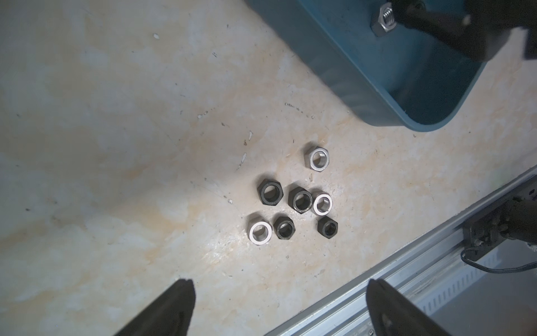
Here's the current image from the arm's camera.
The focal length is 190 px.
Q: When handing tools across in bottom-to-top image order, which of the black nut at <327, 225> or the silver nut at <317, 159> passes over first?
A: The black nut.
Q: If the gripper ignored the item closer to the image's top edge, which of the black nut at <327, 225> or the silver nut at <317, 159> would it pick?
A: The black nut.
